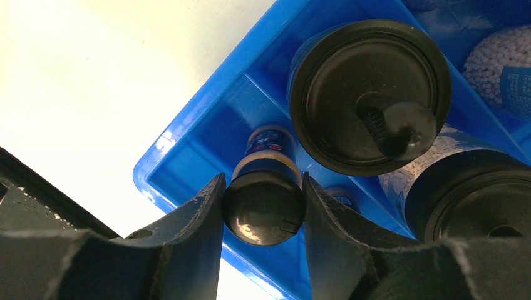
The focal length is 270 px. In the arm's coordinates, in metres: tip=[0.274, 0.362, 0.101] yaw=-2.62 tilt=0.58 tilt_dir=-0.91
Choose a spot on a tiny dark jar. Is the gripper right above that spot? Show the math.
Tiny dark jar: pixel (264, 213)
Where the gripper would land: (264, 180)
Error right in the picture: about 0.002 m
Error up in the picture: about -0.004 m
Picture right, in the arm's axes = (cos(yaw), sin(yaw)) = (cos(-2.62), sin(-2.62)) = (-0.867, -0.498)
Picture up, in the arm's axes = (-sin(yaw), cos(yaw)) = (0.498, -0.867)
Move = error right * picture right + error up * picture up = 0.002 * (-0.867, -0.498) + (-0.004) * (0.498, -0.867) = (-0.004, 0.002) m
New position = tip + move = (0.274, 0.362) + (-0.004, 0.002) = (0.270, 0.364) m
Length of the move = sqrt((-0.004)^2 + 0.002^2) = 0.004 m
Lined up (within 0.02 m)? 0.004 < 0.02, so yes
